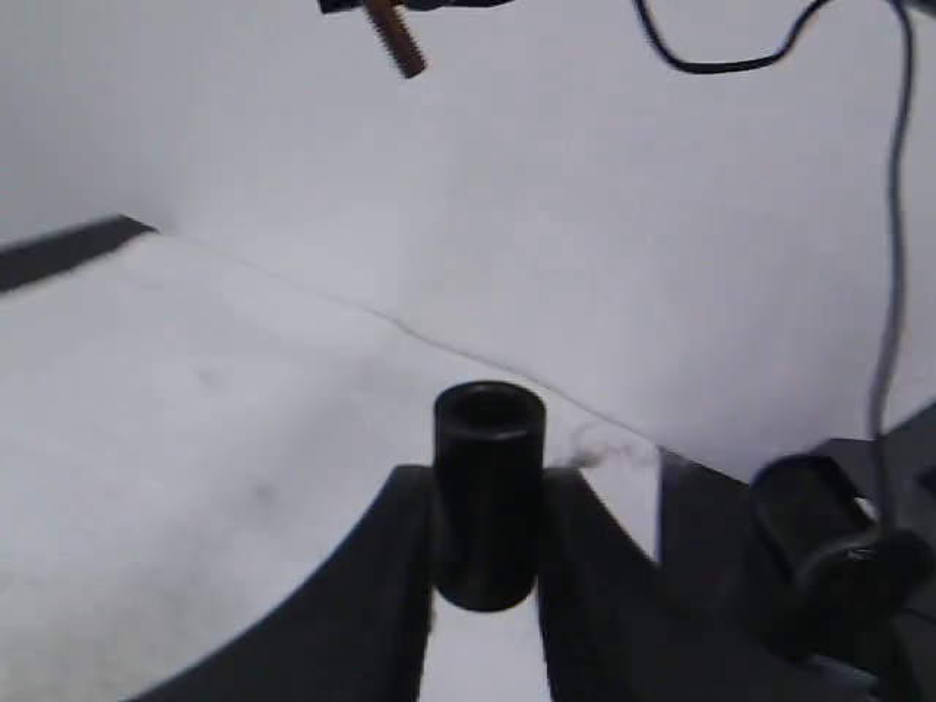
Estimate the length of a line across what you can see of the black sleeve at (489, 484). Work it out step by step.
True size ≈ 3.6 cm
Opposite edges: (489, 380), (489, 612)
Apparent size = 612 - 380 = 232 px
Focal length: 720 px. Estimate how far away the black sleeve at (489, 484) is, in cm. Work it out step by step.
Depth = focal length * true size / apparent size = 720 * 3.6 / 232 = 11.2 cm
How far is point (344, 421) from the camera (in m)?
0.636
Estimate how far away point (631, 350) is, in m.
0.727
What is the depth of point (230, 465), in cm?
54.1
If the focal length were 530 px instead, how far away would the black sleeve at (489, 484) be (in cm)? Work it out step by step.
Depth = focal length * true size / apparent size = 530 * 3.6 / 232 = 8.2 cm
